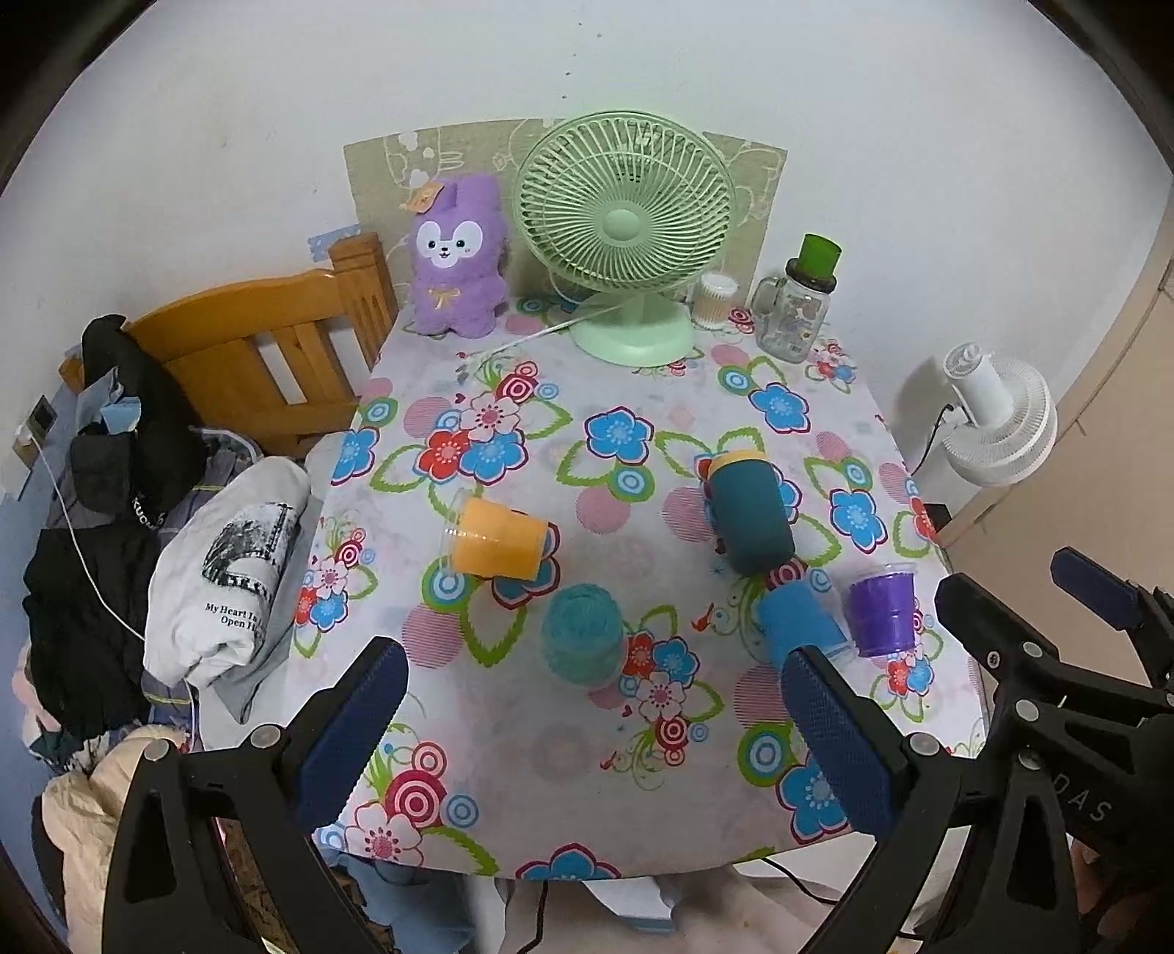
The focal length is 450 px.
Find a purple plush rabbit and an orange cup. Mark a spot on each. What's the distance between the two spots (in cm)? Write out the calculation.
Purple plush rabbit: pixel (458, 289), depth ≈ 51.6 cm
Orange cup: pixel (491, 538), depth ≈ 35.4 cm
Offset in the image plane ≈ 32.2 cm
Depth offset = 51.6 - 35.4 = 16.2 cm
Total distance = sqrt(offset in the image plane^2 + depth offset^2) = sqrt(32.2^2 + 16.2^2) = 36.0 cm
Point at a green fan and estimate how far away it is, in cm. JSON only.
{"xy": [621, 200], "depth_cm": 33.4}
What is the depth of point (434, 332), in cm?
57.8
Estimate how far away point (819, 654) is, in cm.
10.0
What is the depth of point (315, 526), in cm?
60.0
